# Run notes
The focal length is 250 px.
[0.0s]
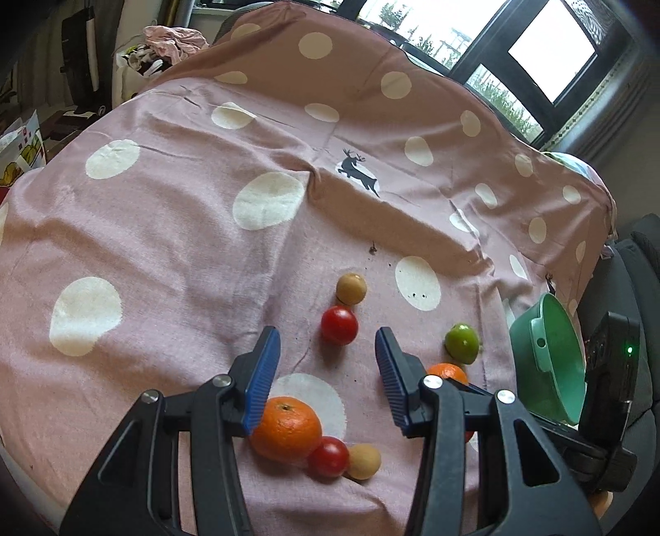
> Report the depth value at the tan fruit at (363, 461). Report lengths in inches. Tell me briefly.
5.1 in from the camera.
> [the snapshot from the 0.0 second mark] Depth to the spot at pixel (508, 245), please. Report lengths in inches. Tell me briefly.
Estimated at 18.5 in.
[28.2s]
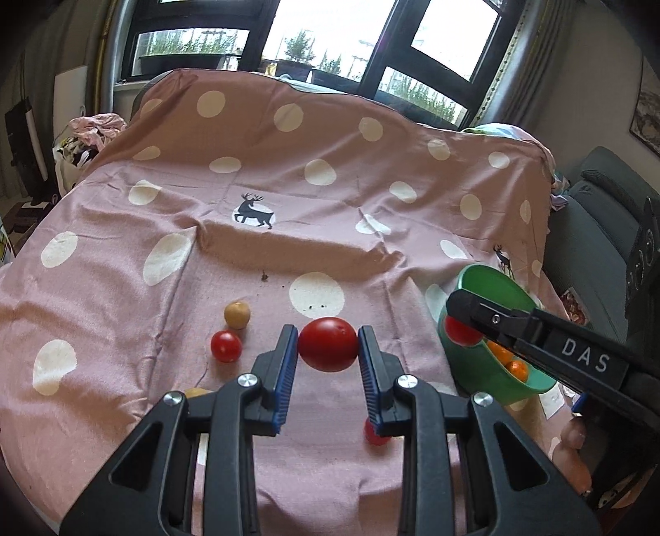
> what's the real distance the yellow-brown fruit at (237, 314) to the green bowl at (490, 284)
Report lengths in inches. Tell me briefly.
It comes to 14.0 in.
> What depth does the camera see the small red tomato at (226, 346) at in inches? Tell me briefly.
I'd estimate 7.8 in.
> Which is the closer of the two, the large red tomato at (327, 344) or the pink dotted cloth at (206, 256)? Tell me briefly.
The large red tomato is closest.
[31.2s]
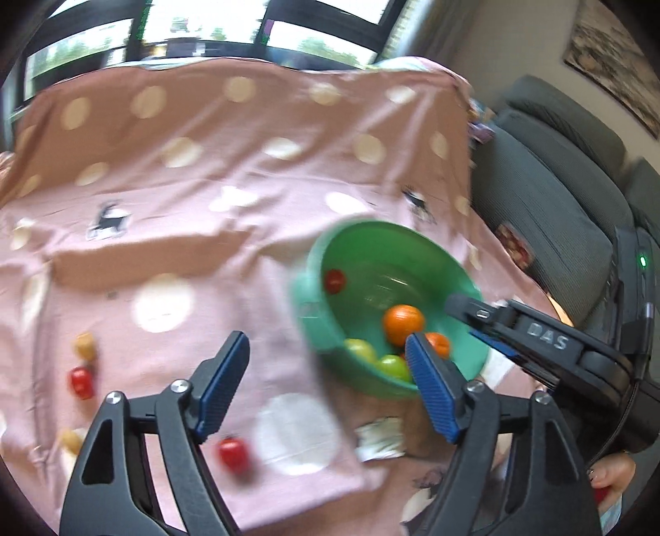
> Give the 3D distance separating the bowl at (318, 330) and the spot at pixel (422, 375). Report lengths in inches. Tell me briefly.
Roughly 3.8 in in a straight line.
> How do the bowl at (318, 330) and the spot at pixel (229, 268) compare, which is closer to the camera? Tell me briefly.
The bowl at (318, 330) is nearer.
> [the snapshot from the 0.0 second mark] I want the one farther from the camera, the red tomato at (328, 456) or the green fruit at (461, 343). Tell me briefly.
The green fruit is more distant.
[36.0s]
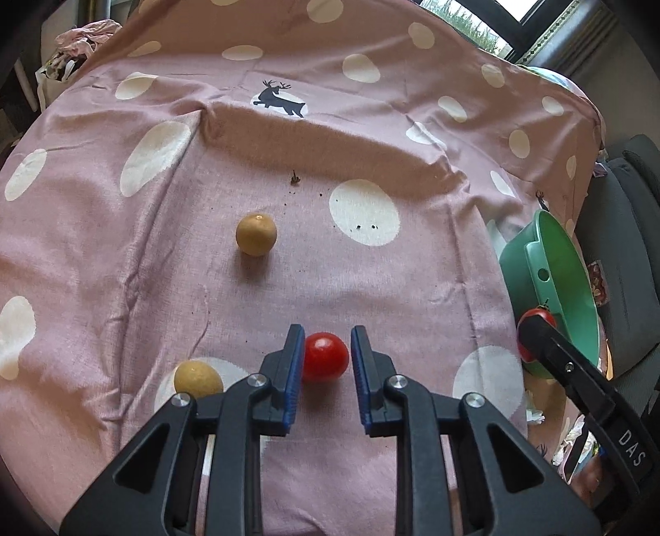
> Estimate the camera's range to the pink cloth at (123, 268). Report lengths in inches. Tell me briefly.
It's roughly 3.9 in from the lens.
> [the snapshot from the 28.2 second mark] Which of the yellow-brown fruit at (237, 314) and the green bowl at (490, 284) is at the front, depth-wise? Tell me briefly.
the yellow-brown fruit
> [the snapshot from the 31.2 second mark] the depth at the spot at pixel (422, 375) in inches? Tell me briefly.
It's about 3.7 in away.
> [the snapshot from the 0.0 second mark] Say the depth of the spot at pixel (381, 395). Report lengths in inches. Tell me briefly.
Its depth is about 7.3 in.
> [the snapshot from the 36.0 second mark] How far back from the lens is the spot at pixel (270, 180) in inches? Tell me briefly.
7.7 in or so.
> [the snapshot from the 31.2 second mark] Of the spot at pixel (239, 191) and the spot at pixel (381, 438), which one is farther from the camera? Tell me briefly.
Probably the spot at pixel (239, 191).
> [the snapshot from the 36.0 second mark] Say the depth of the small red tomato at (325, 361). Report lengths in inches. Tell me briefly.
4.9 in, roughly.
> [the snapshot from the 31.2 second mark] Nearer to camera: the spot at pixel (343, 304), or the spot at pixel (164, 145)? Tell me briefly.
The closer one is the spot at pixel (343, 304).
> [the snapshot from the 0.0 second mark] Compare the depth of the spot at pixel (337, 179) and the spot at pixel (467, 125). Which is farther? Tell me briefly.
The spot at pixel (467, 125), by depth.
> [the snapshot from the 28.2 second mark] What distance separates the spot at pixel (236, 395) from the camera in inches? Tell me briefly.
The depth is 2.7 in.
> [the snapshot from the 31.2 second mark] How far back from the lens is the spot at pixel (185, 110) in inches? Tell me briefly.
Its depth is about 14.7 in.
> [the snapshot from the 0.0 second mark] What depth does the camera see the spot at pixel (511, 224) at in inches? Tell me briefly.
Close to 19.7 in.
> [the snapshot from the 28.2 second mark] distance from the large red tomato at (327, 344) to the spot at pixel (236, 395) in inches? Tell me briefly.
Around 2.0 in.
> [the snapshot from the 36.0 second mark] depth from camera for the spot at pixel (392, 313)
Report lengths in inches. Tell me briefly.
I'd say 7.1 in.
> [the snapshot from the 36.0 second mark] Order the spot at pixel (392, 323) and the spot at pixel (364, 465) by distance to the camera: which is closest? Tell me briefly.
The spot at pixel (364, 465) is nearer.
